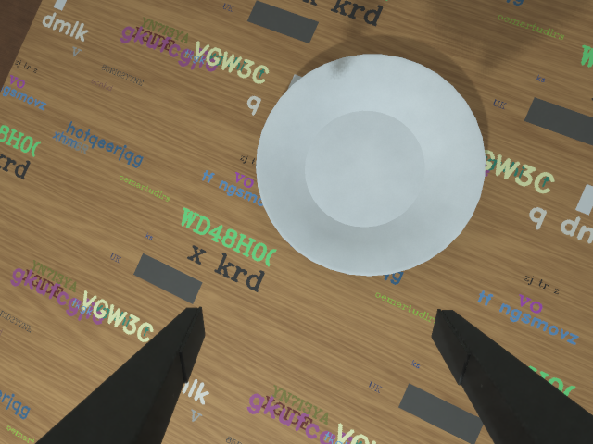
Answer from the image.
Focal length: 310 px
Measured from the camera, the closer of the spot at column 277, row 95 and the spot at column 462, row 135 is the spot at column 462, row 135.
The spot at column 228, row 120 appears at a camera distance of 10.8 in.
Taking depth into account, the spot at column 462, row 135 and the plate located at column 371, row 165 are 2.8 in apart.
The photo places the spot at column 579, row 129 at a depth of 9.5 in.
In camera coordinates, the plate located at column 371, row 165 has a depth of 10.0 in.
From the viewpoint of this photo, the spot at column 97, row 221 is 11.1 in away.
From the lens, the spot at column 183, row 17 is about 11.2 in away.
